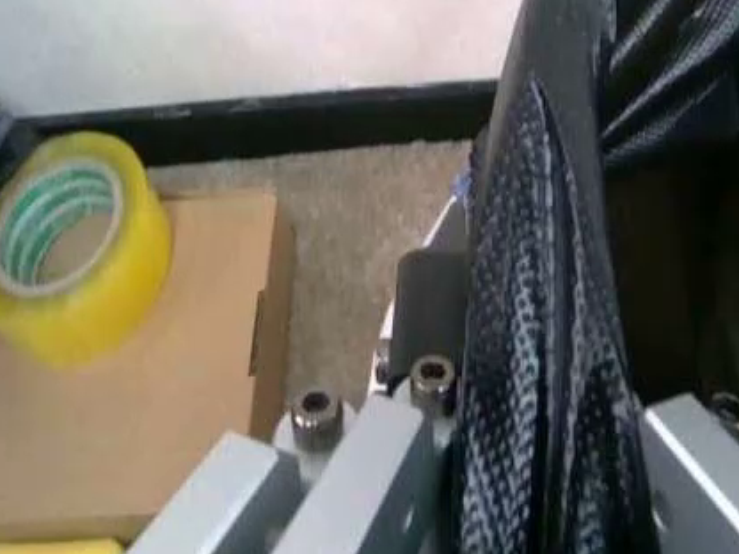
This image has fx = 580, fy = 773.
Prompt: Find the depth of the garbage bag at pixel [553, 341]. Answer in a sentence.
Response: The depth at the garbage bag at pixel [553, 341] is 8.7 centimeters.

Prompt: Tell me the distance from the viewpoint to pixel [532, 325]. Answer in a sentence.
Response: Pixel [532, 325] lies at roughly 8.9 centimeters from the camera.

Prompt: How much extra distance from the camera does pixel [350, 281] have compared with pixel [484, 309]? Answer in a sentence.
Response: The front-to-back separation from pixel [484, 309] back to pixel [350, 281] is 39.0 centimeters.

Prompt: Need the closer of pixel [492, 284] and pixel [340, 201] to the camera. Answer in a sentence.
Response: Out of pixel [492, 284] and pixel [340, 201], closest to the camera is pixel [492, 284].

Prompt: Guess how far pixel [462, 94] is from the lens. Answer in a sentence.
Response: In this image, the depth of pixel [462, 94] is roughly 49.2 centimeters.

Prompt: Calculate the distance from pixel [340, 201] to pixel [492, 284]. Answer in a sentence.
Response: The straight-line distance between pixel [340, 201] and pixel [492, 284] is 42.8 centimeters.

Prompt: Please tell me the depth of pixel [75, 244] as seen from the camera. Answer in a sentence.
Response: The range from the camera to pixel [75, 244] is 44.7 centimeters.

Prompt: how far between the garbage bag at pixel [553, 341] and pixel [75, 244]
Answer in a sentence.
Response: The distance of the garbage bag at pixel [553, 341] from pixel [75, 244] is about 43.5 centimeters.

